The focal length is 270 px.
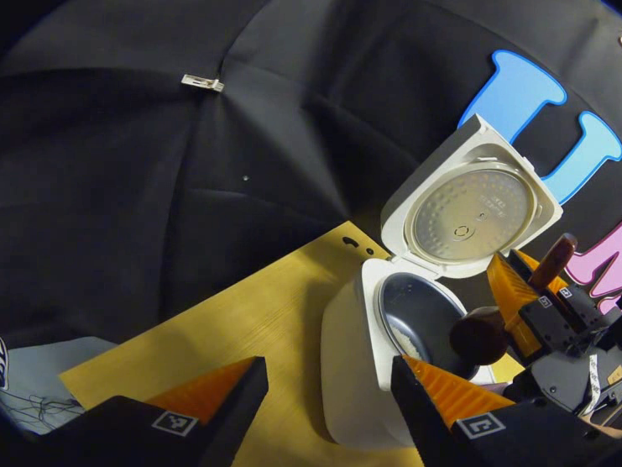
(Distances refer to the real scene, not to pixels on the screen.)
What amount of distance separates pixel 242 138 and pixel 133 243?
39.2 centimetres

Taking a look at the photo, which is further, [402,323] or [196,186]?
[196,186]

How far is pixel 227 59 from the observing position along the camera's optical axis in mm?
425

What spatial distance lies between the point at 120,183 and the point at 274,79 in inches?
16.52

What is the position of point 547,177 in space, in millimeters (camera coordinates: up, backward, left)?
(131, -361, -454)

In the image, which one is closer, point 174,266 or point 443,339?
point 443,339

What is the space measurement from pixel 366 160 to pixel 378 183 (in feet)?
0.235

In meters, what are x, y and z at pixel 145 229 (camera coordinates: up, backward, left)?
(0.014, -0.561, 0.398)

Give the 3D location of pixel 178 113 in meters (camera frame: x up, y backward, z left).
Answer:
(0.275, -0.450, 0.273)

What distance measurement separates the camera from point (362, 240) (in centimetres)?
75.3

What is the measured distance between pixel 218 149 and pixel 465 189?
53.0 centimetres

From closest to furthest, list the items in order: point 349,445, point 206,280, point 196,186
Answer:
point 349,445 < point 196,186 < point 206,280

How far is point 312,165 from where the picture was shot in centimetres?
67.6

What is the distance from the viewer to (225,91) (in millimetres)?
489

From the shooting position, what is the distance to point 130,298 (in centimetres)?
62.8

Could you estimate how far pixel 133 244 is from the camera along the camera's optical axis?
55.7 centimetres

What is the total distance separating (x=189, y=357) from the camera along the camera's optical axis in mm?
271

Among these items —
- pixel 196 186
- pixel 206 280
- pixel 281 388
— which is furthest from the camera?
pixel 206 280

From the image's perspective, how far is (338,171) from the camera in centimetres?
68.1

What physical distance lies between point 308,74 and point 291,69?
0.041m

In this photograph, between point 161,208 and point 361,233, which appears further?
point 361,233

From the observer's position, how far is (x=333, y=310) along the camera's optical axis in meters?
0.358

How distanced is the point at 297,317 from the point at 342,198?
0.440 m
